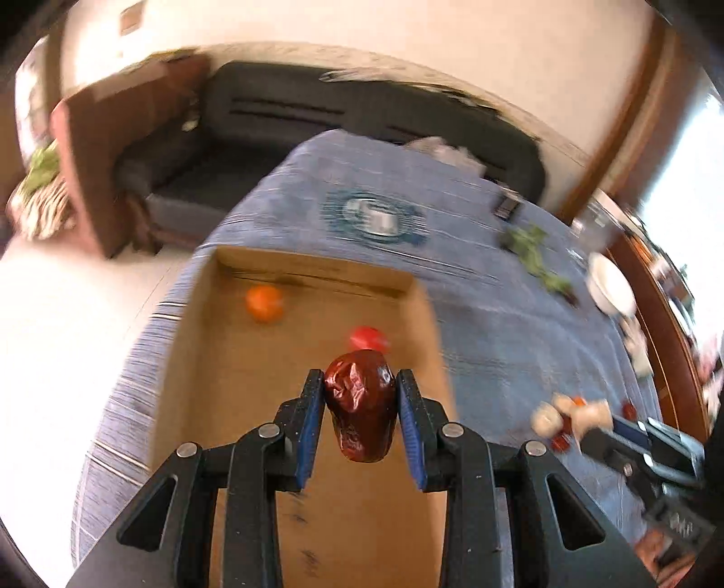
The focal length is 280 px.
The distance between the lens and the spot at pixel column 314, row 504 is 16 cm.
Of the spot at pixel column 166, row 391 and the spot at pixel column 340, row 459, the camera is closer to the spot at pixel column 166, row 391.
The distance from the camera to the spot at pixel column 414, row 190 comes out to 47 cm.
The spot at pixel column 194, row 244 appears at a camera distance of 101 cm.
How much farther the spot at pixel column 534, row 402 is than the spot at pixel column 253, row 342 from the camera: 4 cm.
